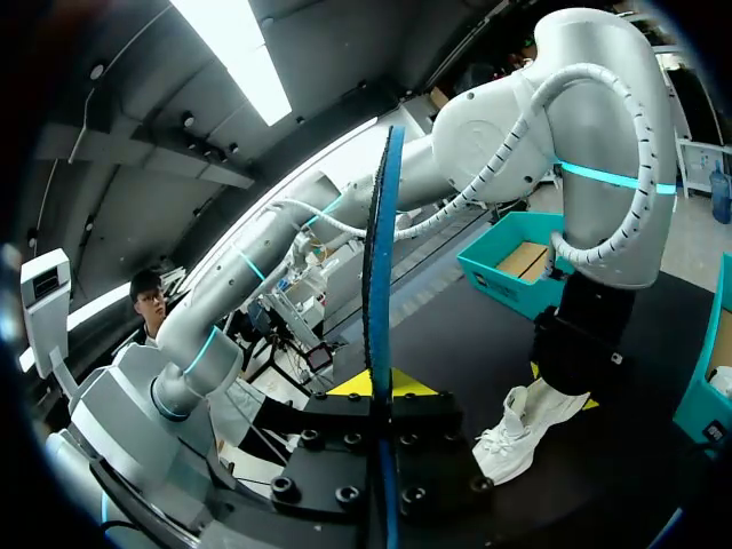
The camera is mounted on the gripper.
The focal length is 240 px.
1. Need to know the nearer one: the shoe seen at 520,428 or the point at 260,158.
shoe seen at 520,428
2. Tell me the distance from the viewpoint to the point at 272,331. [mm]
2306
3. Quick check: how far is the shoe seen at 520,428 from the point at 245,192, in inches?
210.0
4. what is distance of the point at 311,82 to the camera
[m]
2.743
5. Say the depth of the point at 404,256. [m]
1.618
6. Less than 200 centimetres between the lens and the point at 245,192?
No.
